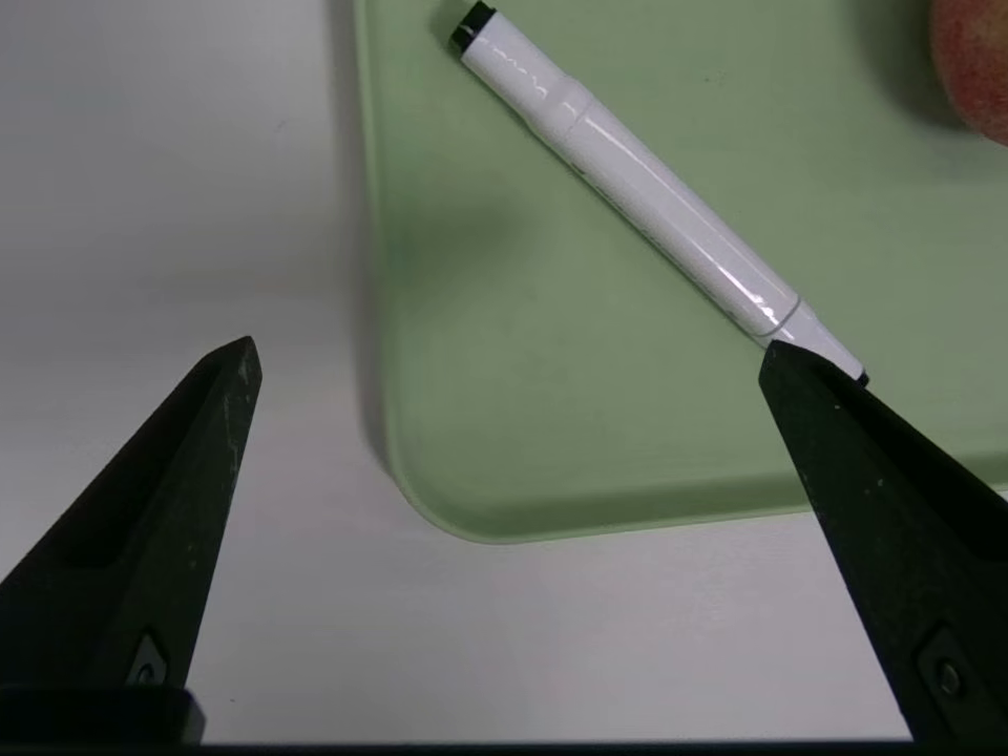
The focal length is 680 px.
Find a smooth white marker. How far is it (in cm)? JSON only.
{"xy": [552, 101], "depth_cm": 16.5}
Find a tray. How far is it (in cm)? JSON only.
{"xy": [580, 423], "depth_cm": 20.2}
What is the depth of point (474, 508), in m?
0.204
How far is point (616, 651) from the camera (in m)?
0.228
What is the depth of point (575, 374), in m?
0.198
